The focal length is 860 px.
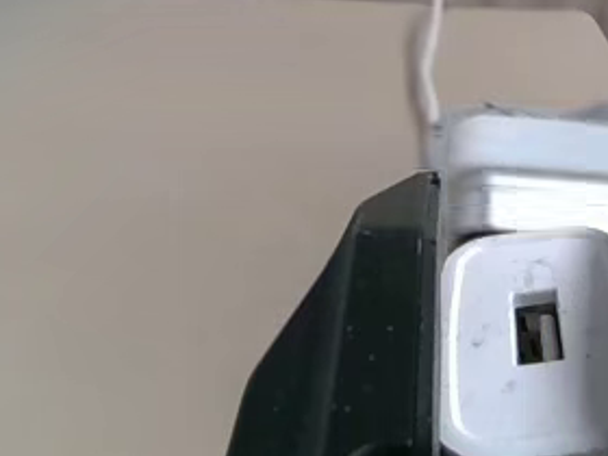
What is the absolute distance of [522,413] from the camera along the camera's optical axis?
0.253ft

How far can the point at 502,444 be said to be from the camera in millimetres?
75

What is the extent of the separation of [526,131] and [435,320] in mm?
101

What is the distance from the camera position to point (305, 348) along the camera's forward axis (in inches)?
2.77

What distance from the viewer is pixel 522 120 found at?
0.163 m

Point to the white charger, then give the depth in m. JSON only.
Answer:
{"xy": [546, 363], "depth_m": 0.081}

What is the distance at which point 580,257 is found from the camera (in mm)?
90

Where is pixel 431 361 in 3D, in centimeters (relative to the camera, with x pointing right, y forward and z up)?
(1.0, 6.7, -1.0)

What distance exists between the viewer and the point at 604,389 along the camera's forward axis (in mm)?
77

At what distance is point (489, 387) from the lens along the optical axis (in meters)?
0.080

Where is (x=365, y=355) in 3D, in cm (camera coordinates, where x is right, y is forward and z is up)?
(0.5, 6.7, -1.0)

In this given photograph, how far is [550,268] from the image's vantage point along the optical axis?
9.0cm
